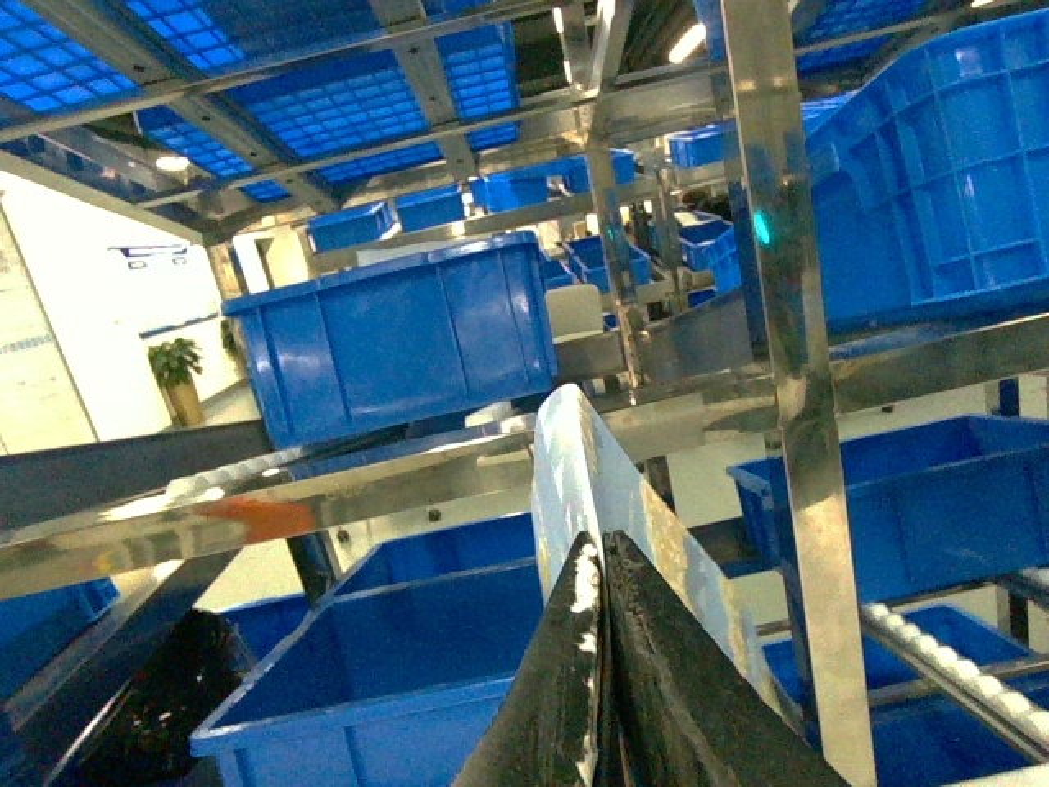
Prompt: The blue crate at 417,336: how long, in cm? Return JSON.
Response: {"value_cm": 33.7}

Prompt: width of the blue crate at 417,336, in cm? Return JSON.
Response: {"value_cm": 17.3}

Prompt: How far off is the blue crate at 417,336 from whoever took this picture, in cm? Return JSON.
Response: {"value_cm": 72.5}

